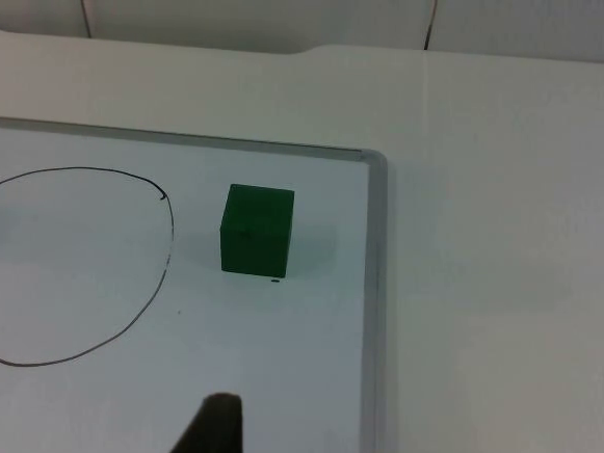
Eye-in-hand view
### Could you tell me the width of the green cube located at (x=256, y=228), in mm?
I'd say 50 millimeters.

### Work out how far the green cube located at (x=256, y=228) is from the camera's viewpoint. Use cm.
Roughly 44.7 centimeters.

